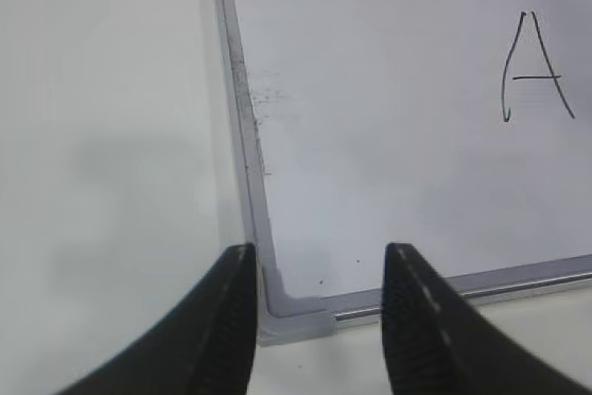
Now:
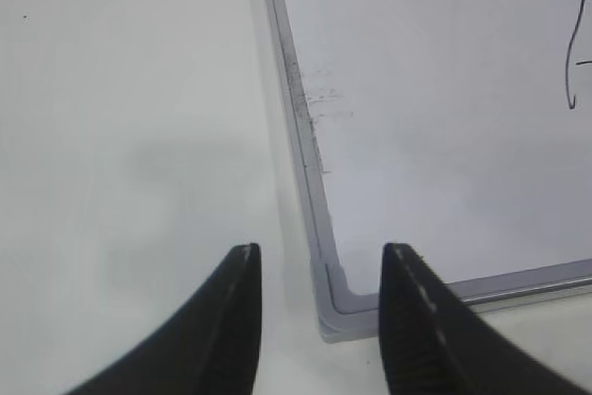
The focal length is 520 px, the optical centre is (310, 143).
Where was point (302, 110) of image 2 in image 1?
[247, 111]
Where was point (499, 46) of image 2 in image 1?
[441, 57]
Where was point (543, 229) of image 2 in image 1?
[475, 237]
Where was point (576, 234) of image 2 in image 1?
[505, 242]
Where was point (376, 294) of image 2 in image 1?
[313, 297]
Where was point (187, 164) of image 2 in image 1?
[123, 160]
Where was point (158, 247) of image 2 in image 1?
[88, 247]
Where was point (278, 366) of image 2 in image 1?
hidden
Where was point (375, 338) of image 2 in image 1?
[308, 342]
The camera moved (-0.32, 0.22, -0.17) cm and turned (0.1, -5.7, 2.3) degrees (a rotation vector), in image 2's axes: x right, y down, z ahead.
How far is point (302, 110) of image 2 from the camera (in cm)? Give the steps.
Match in image 1: (247, 111)
Lens distortion: small
Without the rotation = (247, 111) rotated by (-0.1, 5.7, -2.3) degrees = (298, 114)
Parallax in x = 298 - 302 = -4 px, too small to triangulate
Estimated depth ≈ 41.6 cm
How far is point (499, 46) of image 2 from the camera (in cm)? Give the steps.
Match in image 1: (441, 57)
Lens distortion: small
Without the rotation = (441, 57) rotated by (-0.1, 5.7, -2.3) degrees = (494, 49)
Parallax in x = 494 - 499 = -5 px, too small to triangulate
Estimated depth ≈ 44.3 cm
